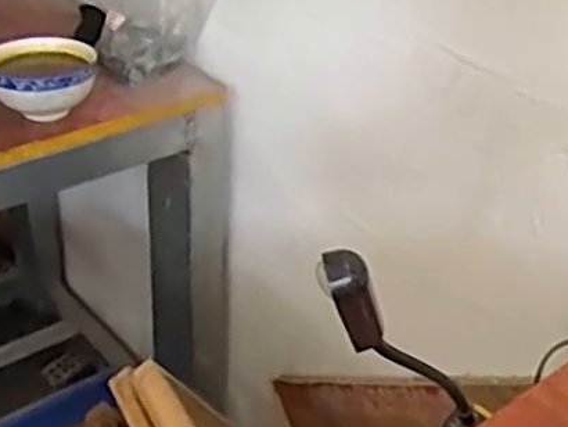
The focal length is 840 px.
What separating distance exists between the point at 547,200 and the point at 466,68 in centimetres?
12.7

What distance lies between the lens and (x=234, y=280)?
1.105 m

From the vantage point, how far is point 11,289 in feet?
4.985

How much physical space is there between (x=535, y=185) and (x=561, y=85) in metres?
0.089

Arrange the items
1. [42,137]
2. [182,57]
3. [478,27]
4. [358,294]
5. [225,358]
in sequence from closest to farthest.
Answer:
[358,294] → [478,27] → [42,137] → [182,57] → [225,358]

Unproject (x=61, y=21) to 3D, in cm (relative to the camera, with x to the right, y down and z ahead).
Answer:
(-33.2, -28.6, 125.0)

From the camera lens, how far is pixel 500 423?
1.754 feet

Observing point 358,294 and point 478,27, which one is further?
point 478,27

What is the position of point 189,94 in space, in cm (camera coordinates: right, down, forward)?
(-10.7, -13.3, 94.5)

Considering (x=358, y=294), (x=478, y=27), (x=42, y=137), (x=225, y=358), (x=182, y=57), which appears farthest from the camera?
(x=225, y=358)

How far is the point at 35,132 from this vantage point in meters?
0.853

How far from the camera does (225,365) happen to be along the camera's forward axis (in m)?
1.177

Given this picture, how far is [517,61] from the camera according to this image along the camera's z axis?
0.673 m

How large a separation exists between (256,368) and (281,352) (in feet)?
0.143

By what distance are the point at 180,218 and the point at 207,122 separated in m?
0.135

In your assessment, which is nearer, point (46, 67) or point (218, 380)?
point (46, 67)

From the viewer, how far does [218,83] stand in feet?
3.140

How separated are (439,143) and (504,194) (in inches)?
2.89

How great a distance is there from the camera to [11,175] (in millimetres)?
828

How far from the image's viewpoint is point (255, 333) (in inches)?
45.69

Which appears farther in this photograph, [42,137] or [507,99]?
[42,137]

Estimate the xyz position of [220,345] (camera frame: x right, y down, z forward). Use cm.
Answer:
(-8.7, 18.2, 115.6)

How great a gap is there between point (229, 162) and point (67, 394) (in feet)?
1.575
